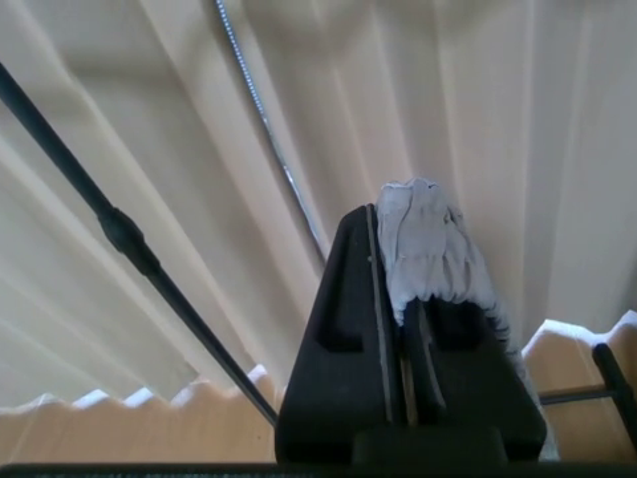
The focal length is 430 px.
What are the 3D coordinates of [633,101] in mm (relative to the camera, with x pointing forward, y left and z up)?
(640, -495, 216)

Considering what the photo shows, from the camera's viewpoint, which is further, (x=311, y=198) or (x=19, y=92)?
(x=311, y=198)

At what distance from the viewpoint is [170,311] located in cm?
103.8

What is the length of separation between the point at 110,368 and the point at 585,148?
4.243ft

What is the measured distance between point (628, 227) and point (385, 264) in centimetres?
93.1

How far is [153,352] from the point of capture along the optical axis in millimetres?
1222

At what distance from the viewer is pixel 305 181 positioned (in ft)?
2.401

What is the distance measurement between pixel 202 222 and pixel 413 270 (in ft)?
2.563

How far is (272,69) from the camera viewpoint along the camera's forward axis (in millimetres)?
597

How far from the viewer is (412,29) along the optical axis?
58.9 centimetres

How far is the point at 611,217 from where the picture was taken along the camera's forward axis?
806 millimetres

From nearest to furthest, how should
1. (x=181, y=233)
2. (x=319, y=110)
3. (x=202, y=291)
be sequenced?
(x=319, y=110), (x=181, y=233), (x=202, y=291)

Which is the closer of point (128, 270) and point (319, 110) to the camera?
point (319, 110)

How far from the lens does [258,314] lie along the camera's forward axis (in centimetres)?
105.1

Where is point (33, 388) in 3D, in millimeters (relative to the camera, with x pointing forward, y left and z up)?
(1400, 867, -458)

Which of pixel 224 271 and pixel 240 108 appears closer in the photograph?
pixel 240 108

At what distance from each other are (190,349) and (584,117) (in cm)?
105.7

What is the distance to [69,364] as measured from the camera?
1248 millimetres

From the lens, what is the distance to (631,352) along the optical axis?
101.9 cm

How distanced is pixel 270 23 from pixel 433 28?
23.0cm

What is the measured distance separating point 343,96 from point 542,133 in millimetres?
324

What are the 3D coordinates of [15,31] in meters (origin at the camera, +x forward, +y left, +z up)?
(0.582, 0.382, 0.263)

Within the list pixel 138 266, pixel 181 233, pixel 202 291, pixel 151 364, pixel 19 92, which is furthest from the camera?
pixel 151 364
